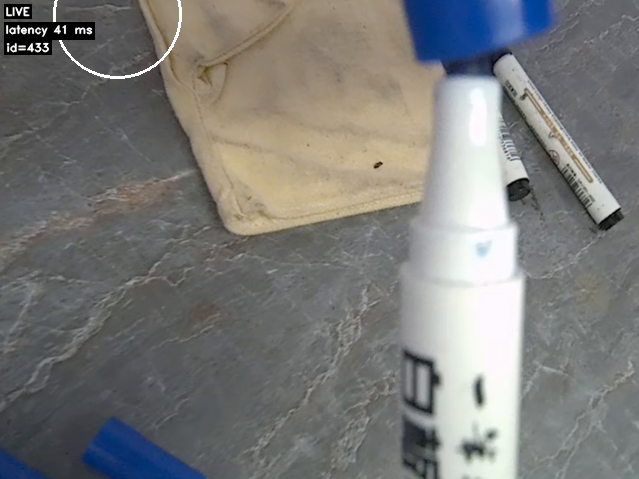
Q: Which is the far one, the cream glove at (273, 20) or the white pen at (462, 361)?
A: The cream glove.
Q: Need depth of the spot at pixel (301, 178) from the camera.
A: ~24.9 cm.
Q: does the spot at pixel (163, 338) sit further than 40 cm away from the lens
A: No.
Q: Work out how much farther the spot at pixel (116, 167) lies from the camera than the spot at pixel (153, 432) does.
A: ~3.6 cm.
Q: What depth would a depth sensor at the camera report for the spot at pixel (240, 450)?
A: ~20.9 cm.
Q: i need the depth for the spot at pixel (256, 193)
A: ~24.0 cm.
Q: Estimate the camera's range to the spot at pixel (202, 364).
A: ~21.8 cm.
